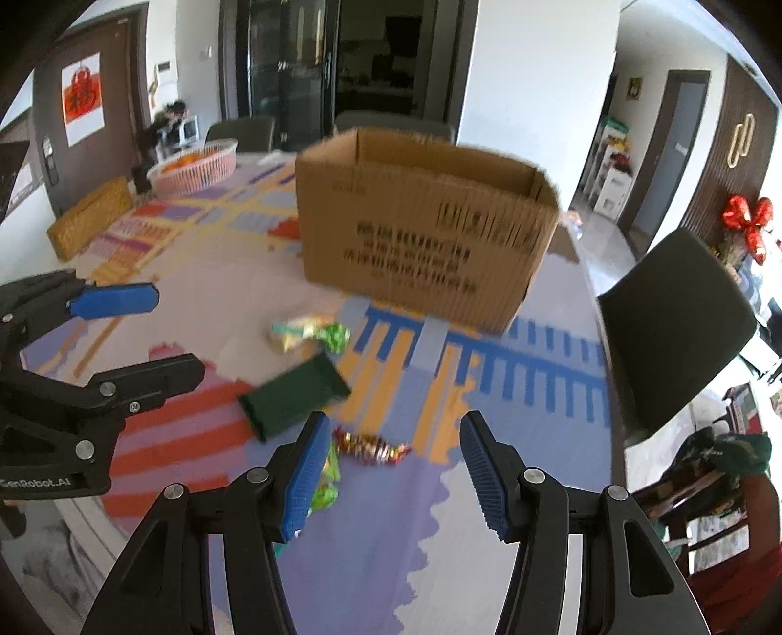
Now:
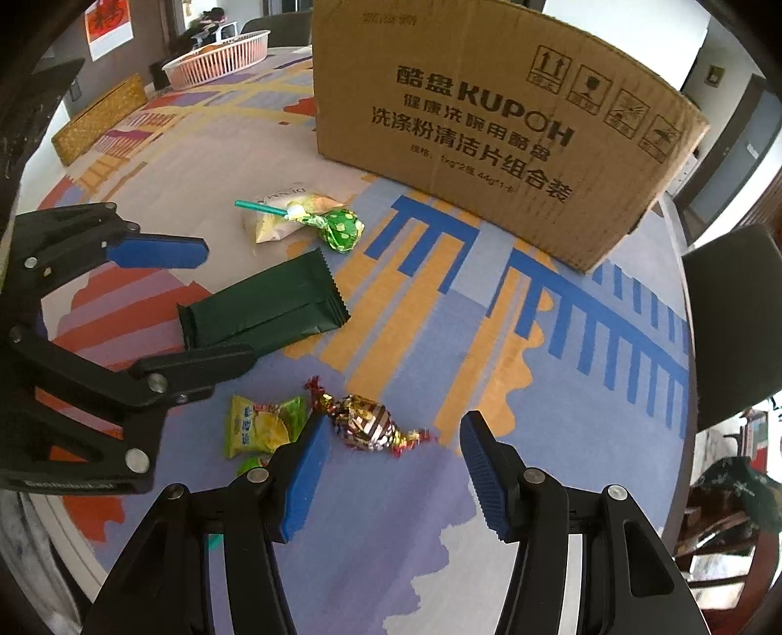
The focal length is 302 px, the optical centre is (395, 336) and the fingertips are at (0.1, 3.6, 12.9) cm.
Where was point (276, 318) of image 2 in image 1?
[305, 397]
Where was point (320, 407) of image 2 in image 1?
[343, 443]
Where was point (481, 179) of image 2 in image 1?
[419, 289]
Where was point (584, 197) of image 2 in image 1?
[486, 288]
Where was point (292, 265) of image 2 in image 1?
[306, 363]
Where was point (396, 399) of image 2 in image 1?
[387, 435]
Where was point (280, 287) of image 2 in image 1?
[304, 379]
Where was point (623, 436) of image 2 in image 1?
[548, 435]
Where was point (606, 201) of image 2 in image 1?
[500, 287]
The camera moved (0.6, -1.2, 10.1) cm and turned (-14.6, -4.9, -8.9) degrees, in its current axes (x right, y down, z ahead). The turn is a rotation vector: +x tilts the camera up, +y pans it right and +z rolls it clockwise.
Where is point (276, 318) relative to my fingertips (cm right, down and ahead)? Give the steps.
Same point in image 1: (305, 397)
Lens distortion: small
Corrected for the turn = (305, 397) rotated by (14.6, 4.9, 8.9) degrees = (331, 307)
Shift in x = 331 − 276 = 55 px
Pixels from centre = 331 − 395 = -64 px
Depth = (focal length × move right − pixels from centre × move ahead) / shift = (302 × 0.6 − (-64) × 10.1) / 55 = (181.2 − (-646.4)) / 55 = 827.6 / 55 = 15.0 cm
Right of the camera ≈ -6.3 cm
Down from the camera ≈ -1.0 cm
From the fingertips = (right, down, depth) − fingertips = (-6.3, -1.0, 15.0) − (0.1, 3.6, 12.9) = (-6.4, -4.6, 2.1) cm
Would closing now pinch that exact spot? no
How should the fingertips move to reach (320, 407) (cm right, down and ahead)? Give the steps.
Same point in image 1: (343, 443)
Lens distortion: too large to triangulate
Depth ≈ 12.9 cm
Right of the camera ≈ -3.3 cm
Down from the camera ≈ 3.2 cm
From the fingertips = (right, down, depth) − fingertips = (-3.3, 3.2, 12.9) − (0.1, 3.6, 12.9) = (-3.4, -0.4, 0.0) cm
Would closing now pinch that exact spot? maybe
